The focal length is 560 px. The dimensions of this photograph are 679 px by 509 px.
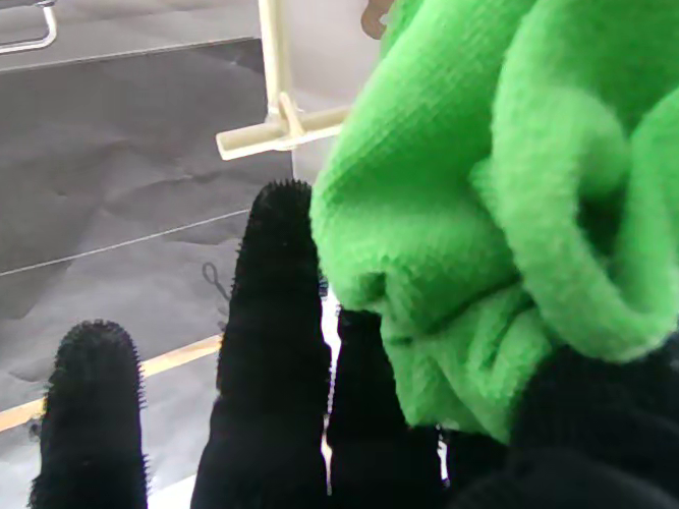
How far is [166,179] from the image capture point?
56.4 cm

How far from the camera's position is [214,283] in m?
0.625

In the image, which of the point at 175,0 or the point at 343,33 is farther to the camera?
the point at 343,33

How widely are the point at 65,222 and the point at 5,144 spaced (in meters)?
0.085

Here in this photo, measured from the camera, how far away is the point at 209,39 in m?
0.532

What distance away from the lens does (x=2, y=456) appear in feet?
1.907

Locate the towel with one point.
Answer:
(608,116)

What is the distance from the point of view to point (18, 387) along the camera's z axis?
22.37 inches

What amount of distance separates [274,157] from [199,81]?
4.23 inches

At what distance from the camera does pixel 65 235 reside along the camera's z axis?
1.797 ft

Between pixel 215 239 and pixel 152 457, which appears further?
pixel 152 457

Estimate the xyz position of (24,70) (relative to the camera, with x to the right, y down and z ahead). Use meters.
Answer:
(-0.268, -0.158, 0.489)

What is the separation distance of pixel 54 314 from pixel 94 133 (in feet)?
0.599

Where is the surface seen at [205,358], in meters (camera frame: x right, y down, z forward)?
(-0.149, 0.117, 0.644)

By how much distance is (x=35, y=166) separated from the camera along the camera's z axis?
51.7 cm

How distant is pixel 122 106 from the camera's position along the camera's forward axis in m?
0.526

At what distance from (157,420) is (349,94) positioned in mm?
427

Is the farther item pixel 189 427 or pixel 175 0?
pixel 189 427
